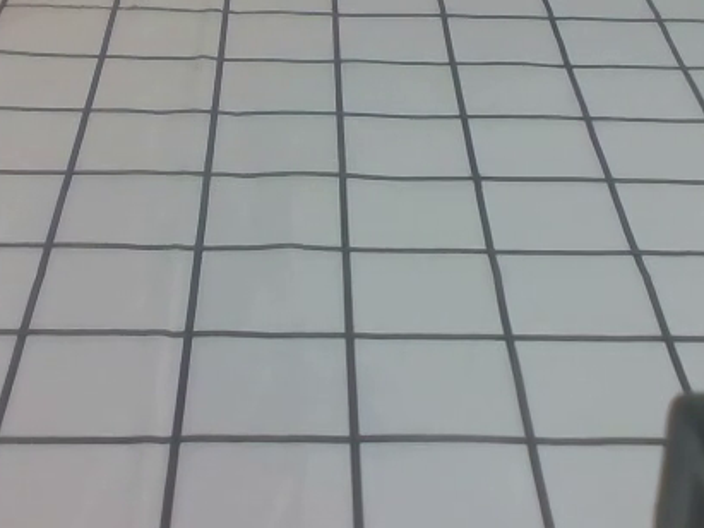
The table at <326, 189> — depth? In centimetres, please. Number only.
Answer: 36.0
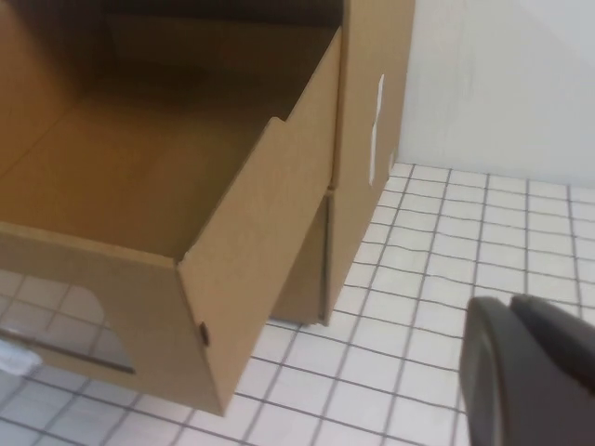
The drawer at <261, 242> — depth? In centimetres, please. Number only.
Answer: 30.2
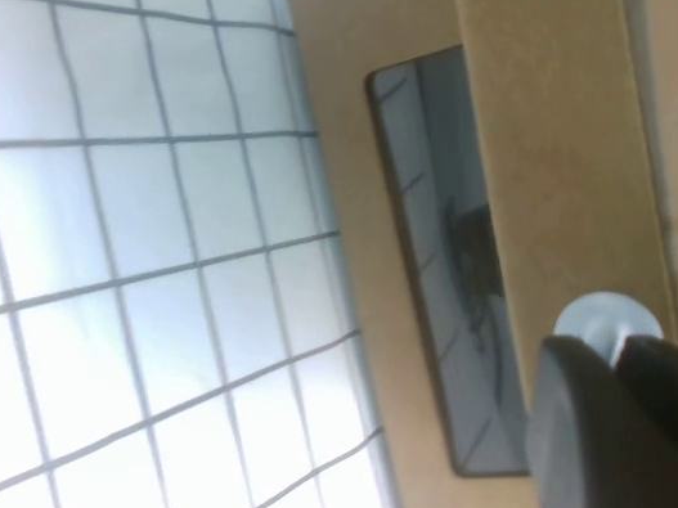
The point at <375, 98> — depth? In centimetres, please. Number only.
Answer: 34.3
